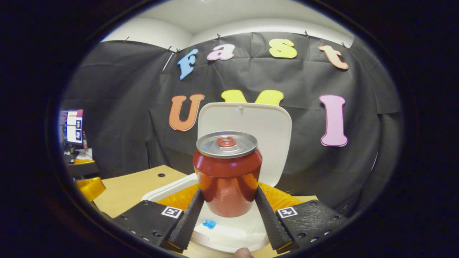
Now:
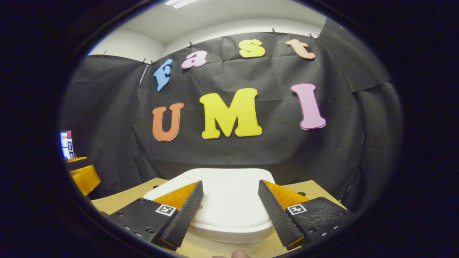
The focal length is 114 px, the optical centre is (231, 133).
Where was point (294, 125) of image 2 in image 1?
[314, 139]
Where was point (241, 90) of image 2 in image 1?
[267, 92]
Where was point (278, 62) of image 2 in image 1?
[309, 67]
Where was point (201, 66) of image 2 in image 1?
[227, 60]
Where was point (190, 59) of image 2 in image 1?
[217, 52]
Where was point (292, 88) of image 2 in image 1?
[320, 98]
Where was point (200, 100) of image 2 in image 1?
[222, 95]
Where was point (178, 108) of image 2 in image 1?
[198, 100]
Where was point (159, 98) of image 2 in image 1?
[181, 86]
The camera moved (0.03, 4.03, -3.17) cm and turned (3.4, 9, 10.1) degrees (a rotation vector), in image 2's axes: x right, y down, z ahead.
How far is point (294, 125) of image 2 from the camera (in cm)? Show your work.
Match in image 1: (314, 139)
Lens distortion: too large to triangulate
Depth ≈ 54.6 cm
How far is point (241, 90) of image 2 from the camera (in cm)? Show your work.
Match in image 1: (267, 92)
Lens distortion: too large to triangulate
Depth ≈ 63.3 cm
